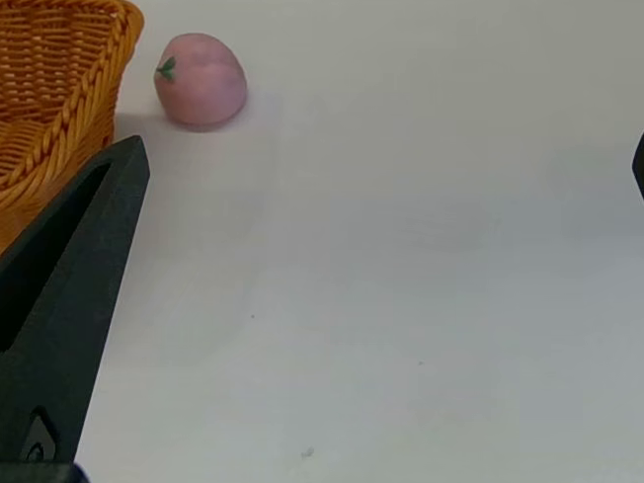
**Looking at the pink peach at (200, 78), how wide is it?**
Roughly 2.3 inches.

